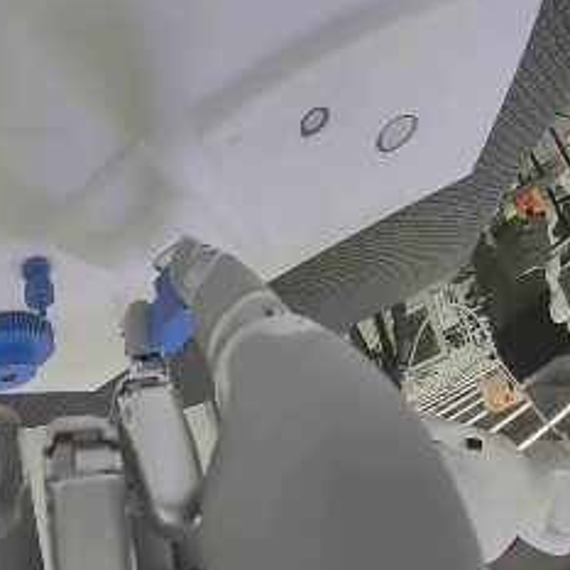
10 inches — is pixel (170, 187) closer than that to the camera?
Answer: Yes
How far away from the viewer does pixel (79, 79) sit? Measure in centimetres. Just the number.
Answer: 8.2
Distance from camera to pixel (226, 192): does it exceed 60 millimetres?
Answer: Yes
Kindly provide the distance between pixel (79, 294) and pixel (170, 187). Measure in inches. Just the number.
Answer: 3.2
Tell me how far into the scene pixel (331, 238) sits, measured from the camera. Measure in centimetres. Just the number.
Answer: 24.6
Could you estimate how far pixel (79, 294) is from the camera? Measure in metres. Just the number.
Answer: 0.164
